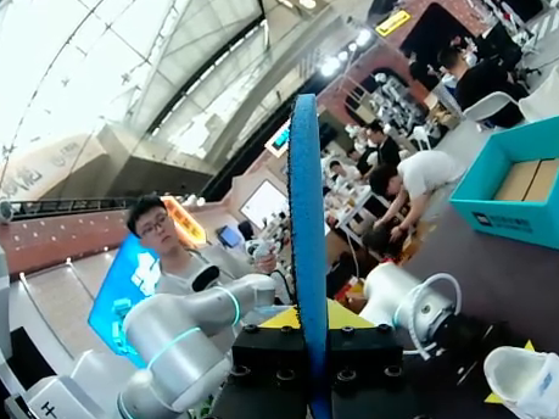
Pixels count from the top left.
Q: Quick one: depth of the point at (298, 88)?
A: 7.077 meters
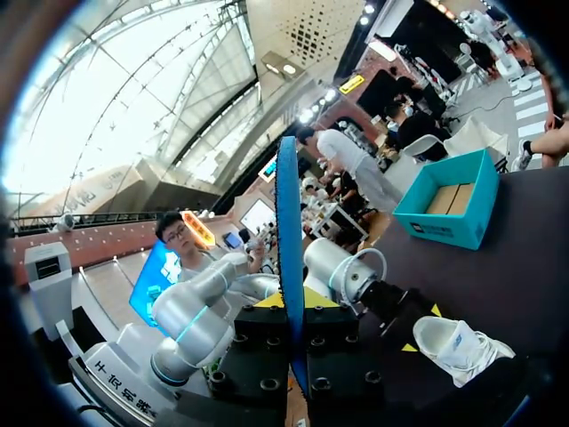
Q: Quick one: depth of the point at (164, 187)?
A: 4.447 meters
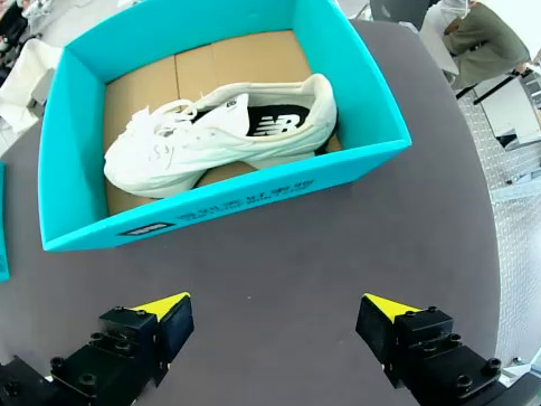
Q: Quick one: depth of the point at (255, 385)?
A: 0.271 meters
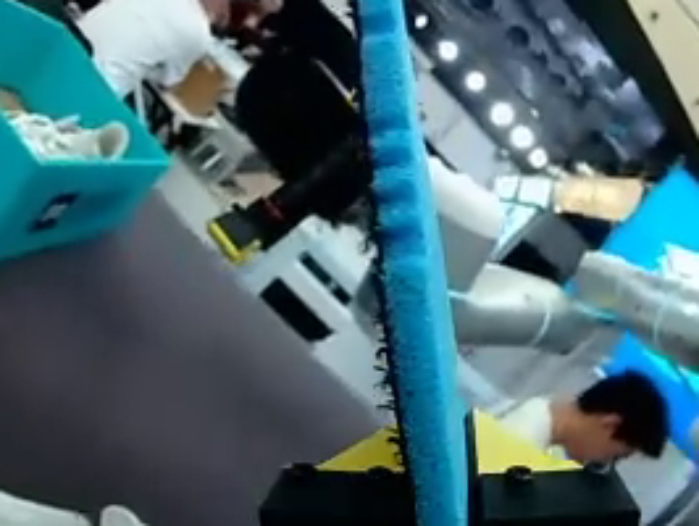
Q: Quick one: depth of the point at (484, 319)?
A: 0.612 meters
